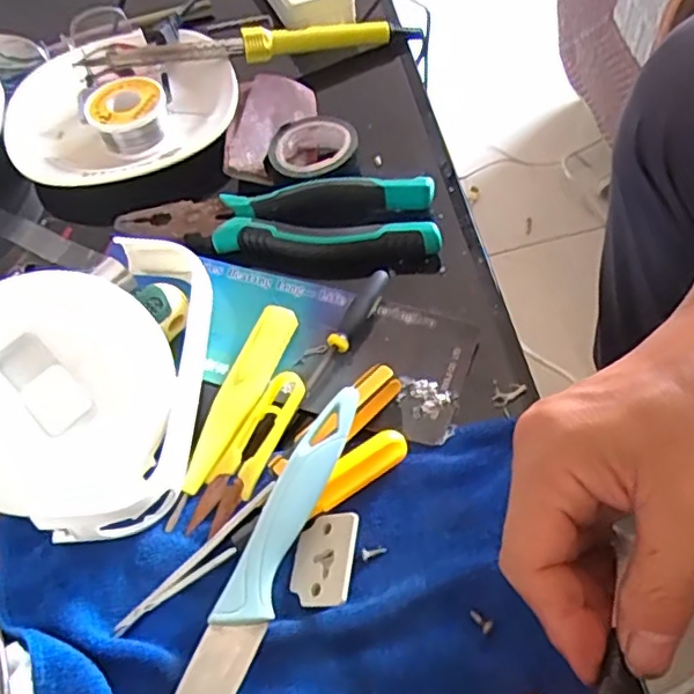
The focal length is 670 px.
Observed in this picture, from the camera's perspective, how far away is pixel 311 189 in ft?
1.388

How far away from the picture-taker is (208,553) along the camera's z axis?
1.002 ft

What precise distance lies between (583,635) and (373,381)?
0.500 feet

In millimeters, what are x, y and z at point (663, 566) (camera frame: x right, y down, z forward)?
(102, 71, 211)

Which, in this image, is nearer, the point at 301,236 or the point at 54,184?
the point at 301,236

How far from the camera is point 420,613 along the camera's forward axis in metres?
0.279

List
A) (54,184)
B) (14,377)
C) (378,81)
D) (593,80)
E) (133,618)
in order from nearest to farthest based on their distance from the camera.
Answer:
(133,618) < (14,377) < (54,184) < (378,81) < (593,80)

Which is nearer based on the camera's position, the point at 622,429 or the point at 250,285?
the point at 622,429

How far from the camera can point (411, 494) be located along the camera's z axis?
31.6cm

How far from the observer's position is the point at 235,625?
0.276 meters

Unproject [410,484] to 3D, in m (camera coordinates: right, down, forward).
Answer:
(0.030, 0.066, 0.318)

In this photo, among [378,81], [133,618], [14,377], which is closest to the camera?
[133,618]

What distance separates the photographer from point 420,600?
0.922 feet

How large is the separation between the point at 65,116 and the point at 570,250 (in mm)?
680

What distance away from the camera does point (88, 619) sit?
0.297 meters

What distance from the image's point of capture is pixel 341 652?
278 millimetres

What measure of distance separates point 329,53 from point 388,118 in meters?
0.082

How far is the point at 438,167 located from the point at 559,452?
0.273 meters

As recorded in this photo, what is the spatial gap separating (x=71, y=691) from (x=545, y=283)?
792 mm

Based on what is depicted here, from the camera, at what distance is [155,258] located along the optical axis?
39.4cm

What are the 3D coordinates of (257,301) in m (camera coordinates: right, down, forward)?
(-0.051, -0.026, 0.390)

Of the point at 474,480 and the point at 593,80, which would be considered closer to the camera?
the point at 474,480

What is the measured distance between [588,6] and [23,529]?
3.037 ft
